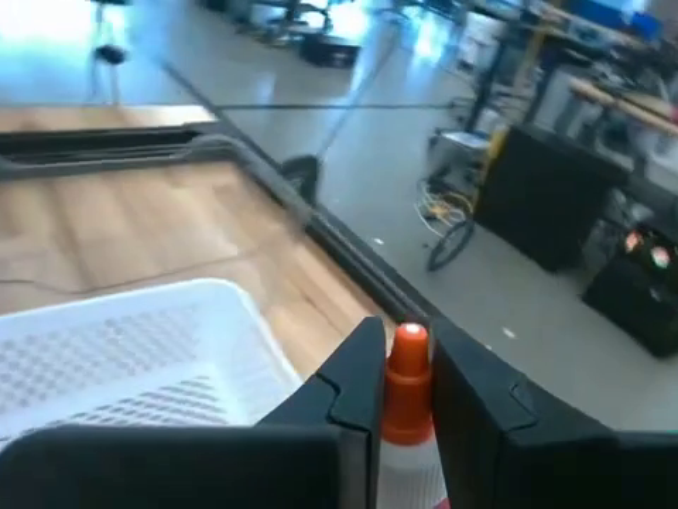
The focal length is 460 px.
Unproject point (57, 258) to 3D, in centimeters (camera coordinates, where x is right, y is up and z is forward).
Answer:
(-26.2, -0.3, 44.4)

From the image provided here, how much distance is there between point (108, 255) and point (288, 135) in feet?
8.39

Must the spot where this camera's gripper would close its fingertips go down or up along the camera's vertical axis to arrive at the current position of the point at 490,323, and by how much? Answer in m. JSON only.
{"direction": "down", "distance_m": 0.272}

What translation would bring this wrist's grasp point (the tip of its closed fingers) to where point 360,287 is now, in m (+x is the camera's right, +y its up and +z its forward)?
(0.008, -0.018, 0.408)

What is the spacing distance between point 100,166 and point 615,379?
1988 millimetres

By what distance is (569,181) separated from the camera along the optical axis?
2.14 meters

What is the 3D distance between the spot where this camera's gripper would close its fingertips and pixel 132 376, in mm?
308

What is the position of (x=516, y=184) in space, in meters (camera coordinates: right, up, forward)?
(0.915, 0.359, 2.300)

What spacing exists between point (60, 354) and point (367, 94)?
3993mm

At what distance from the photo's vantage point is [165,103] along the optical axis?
2.80m

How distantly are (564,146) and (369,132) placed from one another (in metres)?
1.46

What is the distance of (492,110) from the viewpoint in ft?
10.89

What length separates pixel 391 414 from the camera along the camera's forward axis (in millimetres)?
95

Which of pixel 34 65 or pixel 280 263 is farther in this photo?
pixel 34 65

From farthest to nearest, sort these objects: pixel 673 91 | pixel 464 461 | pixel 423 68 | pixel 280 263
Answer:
pixel 423 68
pixel 673 91
pixel 280 263
pixel 464 461

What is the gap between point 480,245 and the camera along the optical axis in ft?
7.89

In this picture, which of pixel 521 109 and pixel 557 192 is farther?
pixel 521 109

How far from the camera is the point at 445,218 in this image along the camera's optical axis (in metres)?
2.45

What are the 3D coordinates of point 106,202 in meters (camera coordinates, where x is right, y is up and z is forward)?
(-0.258, 0.057, 0.528)

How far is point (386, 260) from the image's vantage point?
208.7 centimetres

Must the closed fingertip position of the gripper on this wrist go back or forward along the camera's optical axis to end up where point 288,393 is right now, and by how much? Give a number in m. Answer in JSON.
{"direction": "forward", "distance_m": 0.187}

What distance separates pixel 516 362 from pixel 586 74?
1675 mm

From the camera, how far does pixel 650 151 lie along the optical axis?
105.04 inches

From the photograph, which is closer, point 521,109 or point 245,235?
point 245,235

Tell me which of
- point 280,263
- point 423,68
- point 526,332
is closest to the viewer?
point 280,263

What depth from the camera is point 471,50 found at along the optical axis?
13.901 feet

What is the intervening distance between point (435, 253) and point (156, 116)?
1.63 metres
